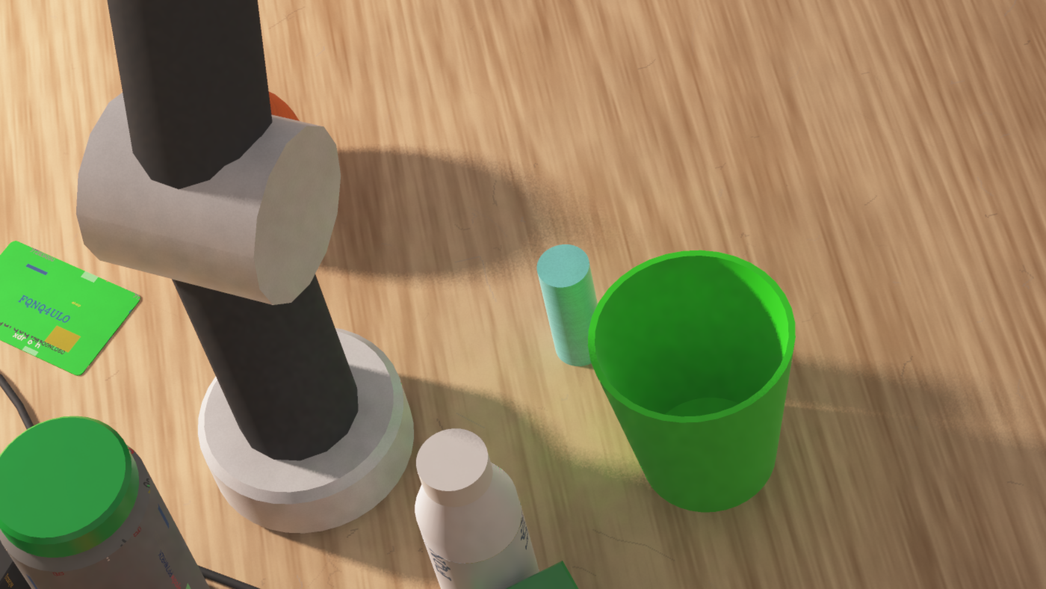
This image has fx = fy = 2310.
the jar seen at [87, 513] camera range	934mm.
the bottle seen at [471, 515] distance from viewpoint	959mm.
closer to camera (the surface at [78, 422] vs the surface at [938, 108])	The surface at [78, 422].
the cylinder seen at [568, 300] camera range	1069mm.
measured distance the bottle seen at [471, 515] to the jar seen at [87, 513]	156mm.
real distance the cup seen at [697, 365] to the surface at [244, 240]	259mm.
